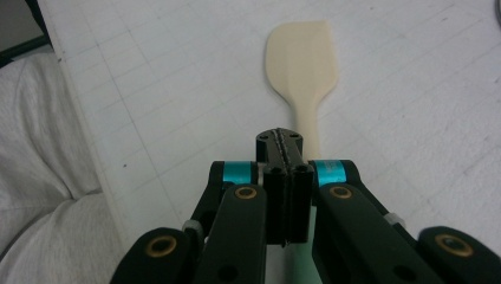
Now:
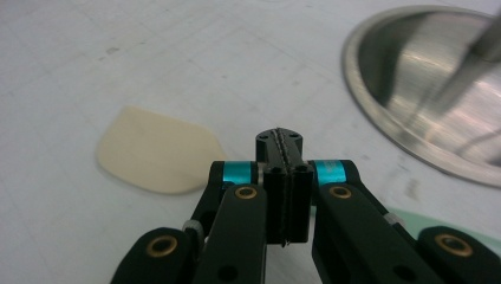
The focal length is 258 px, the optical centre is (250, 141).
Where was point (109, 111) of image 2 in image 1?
[269, 25]
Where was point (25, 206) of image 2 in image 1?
[212, 83]
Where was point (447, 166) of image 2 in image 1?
out of view
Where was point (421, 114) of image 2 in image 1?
out of view
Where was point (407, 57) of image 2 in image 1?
out of view
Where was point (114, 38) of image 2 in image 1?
out of view
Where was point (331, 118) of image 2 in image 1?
[483, 51]
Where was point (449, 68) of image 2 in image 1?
out of view
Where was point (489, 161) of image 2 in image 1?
out of view
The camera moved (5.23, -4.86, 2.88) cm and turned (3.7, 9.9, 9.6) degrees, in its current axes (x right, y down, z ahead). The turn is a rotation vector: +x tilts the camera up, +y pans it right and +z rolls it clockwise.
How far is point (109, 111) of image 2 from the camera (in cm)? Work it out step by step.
Same point in image 1: (269, 25)
Lens distortion: small
Corrected for the turn = (269, 25) rotated by (-3.7, -9.9, -9.6) degrees = (207, 46)
Parallax in x = 207 − 109 = 98 px
Pixels from centre = 207 − 250 = -43 px
Depth = (focal length × move right − pixels from centre × move ahead) ÷ parallax = (258 × 5.23 − (-43) × 2.88) ÷ 98 = (1349.34 − (-123.84)) ÷ 98 = 1473.18 ÷ 98 = 15.0 cm
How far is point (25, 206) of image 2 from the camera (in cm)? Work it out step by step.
Same point in image 1: (212, 83)
Lens distortion: small
Corrected for the turn = (212, 83) rotated by (-3.7, -9.9, -9.6) degrees = (157, 109)
Parallax in x = 157 − 25 = 132 px
Pixels from centre = 157 − 250 = -93 px
Depth = (focal length × move right − pixels from centre × move ahead) ÷ parallax = (258 × 5.23 − (-93) × 2.88) ÷ 132 = (1349.34 − (-267.84)) ÷ 132 = 1617.18 ÷ 132 = 12.3 cm
